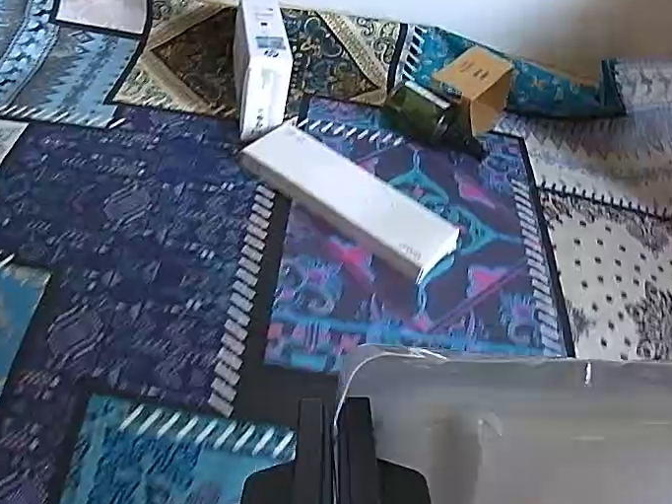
Query: Up or down in the image: which way must the cloth seen at <139, 260> move to reach the brown card sleeve seen at <474, 83>?
A: down B: up
Result: B
Query: I need the image direction: is the brown card sleeve seen at <474, 83> up or down from the white box seen at <346, 201> in this shot?
A: up B: down
Result: A
Query: Please say whether the cloth seen at <139, 260> appears left or right of the dark green bottle seen at <425, 112> in the photo.
A: right B: left
Result: B
Query: right or left: where does the white box seen at <346, 201> have to go to get to the brown card sleeve seen at <474, 83>?
A: right B: left
Result: A
Query: To reach the dark green bottle seen at <425, 112> in this image, which way should the cloth seen at <139, 260> go vertically?
A: up B: down
Result: A
